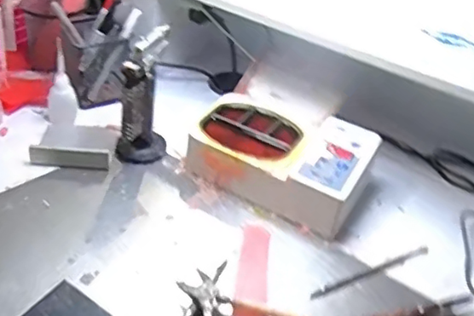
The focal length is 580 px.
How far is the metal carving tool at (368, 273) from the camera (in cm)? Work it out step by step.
Edge pixels: (309, 297), (427, 247)
Real size across the view ≈ 12.3 cm
Apparent size = √((427 - 309)² + (297 - 247)²) = 128 px
Depth = focal length × real size / apparent size = 580 × 12.3 / 128 = 55.7 cm
